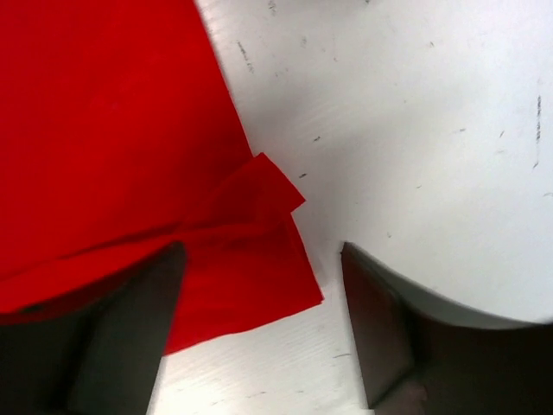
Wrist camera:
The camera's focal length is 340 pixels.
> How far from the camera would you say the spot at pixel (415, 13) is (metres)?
0.161 m.
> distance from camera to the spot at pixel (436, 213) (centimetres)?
21.8 cm.
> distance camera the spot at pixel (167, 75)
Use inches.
6.3 in.
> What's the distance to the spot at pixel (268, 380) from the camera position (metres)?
0.274 m.
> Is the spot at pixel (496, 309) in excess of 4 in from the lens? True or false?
True.
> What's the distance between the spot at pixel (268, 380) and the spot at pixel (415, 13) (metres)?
0.269 m.
